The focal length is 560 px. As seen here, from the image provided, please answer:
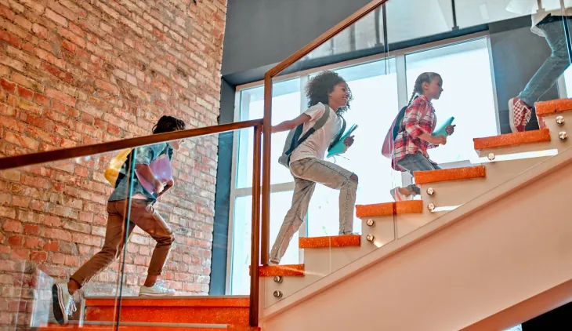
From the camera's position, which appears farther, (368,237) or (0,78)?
(0,78)

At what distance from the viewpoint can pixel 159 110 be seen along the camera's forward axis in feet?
16.2

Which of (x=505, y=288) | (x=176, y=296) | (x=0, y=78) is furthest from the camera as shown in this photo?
(x=0, y=78)

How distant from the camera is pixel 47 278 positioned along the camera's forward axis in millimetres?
2447

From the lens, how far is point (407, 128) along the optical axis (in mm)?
2613

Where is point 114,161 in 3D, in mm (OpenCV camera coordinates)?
(-792, -16, 2602)

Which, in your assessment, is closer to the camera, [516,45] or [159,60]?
[516,45]

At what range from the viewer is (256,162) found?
2.86m

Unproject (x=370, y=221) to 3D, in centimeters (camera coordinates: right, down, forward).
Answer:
(38, 25, 252)

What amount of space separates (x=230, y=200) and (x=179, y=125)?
790 millimetres

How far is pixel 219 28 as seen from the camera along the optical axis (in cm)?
596

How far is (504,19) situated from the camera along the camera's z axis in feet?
8.62

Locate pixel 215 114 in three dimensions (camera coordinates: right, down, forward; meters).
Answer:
(-0.71, -0.52, 5.68)

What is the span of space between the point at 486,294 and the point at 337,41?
1404 millimetres

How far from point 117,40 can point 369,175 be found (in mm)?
2871

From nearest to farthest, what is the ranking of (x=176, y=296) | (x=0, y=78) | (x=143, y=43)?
(x=176, y=296) < (x=0, y=78) < (x=143, y=43)

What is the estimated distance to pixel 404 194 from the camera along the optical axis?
2.48m

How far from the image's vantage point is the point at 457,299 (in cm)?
227

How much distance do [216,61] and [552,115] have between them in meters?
4.03

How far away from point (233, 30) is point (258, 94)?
2.38ft

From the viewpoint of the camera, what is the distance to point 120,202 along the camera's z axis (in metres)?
2.60

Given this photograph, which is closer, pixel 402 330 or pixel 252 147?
pixel 402 330

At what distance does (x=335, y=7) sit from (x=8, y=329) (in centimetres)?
413
